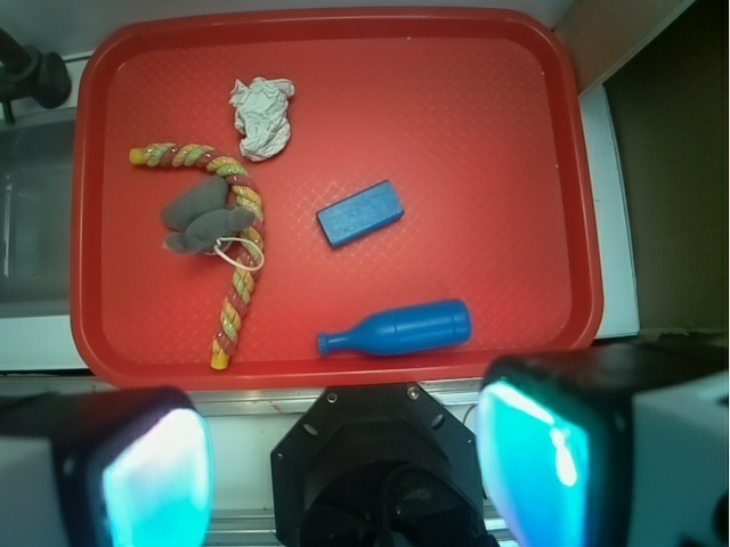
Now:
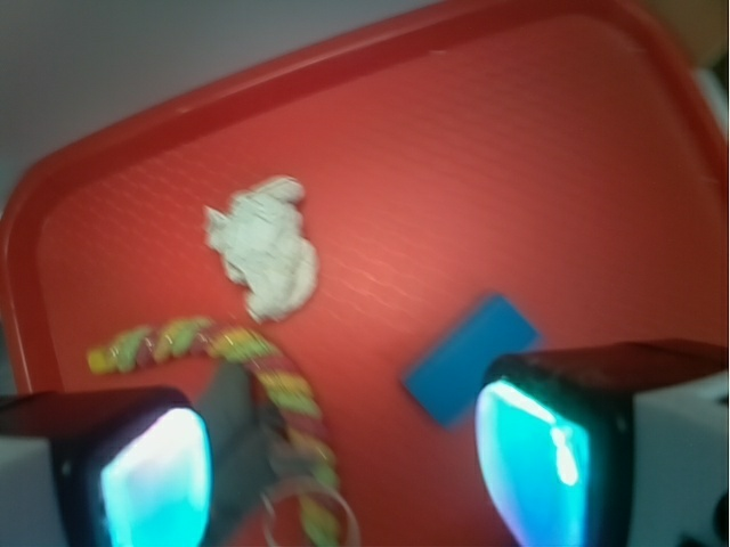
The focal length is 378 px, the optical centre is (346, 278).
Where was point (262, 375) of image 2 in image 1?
[236, 187]
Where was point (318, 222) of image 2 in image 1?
[297, 113]
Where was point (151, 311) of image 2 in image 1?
[177, 136]
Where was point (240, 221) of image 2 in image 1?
[252, 92]
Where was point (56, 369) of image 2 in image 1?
[103, 156]
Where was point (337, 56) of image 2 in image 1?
[339, 19]
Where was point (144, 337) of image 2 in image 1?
[170, 147]
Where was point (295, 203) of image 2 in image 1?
[288, 97]
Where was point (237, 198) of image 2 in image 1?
[255, 79]
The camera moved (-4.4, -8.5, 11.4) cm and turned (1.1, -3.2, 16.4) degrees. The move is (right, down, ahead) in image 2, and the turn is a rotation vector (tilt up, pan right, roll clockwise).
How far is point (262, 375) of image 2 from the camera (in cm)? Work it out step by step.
Same point in image 1: (236, 187)
Lens distortion: small
Without the rotation = (236, 187) rotated by (-1.1, 3.2, -16.4) degrees = (239, 227)
Parallax in y = 227 − 375 = -148 px
Pixels from centre = 227 − 278 = -51 px
Depth = (focal length × move down − pixels from centre × move ahead) / parallax = (378 × (-8.5) − (-51) × 11.4) / (-148) = (-3213 − (-581.4)) / (-148) = -2631.6 / (-148) = 17.8 cm
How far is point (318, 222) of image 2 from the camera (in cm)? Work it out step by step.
Same point in image 1: (297, 113)
Lens distortion: small
Without the rotation = (297, 113) rotated by (-1.1, 3.2, -16.4) degrees = (276, 140)
Parallax in y = 140 − 222 = -82 px
Pixels from centre = 140 − 278 = -138 px
Depth = (focal length × move down − pixels from centre × move ahead) / parallax = (378 × (-8.5) − (-138) × 11.4) / (-82) = (-3213 − (-1573.2)) / (-82) = -1639.8 / (-82) = 20.0 cm
